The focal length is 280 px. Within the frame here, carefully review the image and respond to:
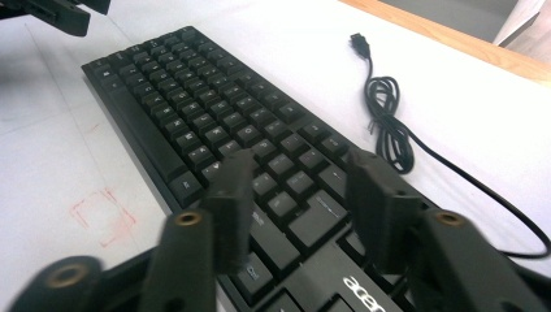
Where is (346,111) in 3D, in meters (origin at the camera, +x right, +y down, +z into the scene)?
(0.065, -0.041, 0.259)

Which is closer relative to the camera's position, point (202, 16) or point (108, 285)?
point (108, 285)

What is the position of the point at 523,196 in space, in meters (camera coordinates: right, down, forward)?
(0.176, 0.030, 0.199)

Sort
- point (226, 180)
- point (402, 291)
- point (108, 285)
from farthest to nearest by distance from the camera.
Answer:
point (402, 291) > point (226, 180) > point (108, 285)

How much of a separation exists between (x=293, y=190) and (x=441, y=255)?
121 mm

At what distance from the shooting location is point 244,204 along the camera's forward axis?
0.265ft

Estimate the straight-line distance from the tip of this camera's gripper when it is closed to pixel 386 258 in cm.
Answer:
4.6

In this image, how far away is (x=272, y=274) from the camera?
150mm

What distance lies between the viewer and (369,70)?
0.295m

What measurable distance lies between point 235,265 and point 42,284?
1.71 inches

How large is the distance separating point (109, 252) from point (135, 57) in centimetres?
19.8

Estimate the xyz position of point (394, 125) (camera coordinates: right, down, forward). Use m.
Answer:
(0.095, -0.024, 0.224)

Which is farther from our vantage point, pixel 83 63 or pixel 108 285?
pixel 83 63

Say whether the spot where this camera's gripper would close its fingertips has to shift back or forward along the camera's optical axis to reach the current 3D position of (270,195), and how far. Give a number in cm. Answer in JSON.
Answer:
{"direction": "forward", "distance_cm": 6.4}

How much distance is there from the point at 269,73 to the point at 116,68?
5.92 inches

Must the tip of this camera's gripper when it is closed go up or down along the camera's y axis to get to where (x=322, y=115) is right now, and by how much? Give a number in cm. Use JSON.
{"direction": "up", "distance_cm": 4.3}

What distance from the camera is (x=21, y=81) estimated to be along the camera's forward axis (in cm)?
28.9

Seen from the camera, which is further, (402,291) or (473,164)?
(473,164)

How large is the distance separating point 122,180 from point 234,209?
0.546 feet

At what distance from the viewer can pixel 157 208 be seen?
0.632 ft

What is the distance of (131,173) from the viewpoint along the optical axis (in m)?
0.212

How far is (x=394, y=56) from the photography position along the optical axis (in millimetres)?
323

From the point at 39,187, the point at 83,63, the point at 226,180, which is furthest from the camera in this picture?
the point at 83,63

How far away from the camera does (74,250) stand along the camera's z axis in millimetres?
173

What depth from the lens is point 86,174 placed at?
0.211m

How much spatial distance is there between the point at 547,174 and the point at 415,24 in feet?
0.970

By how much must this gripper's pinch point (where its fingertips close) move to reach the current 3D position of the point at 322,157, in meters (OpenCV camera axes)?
(0.024, -0.005, 0.080)
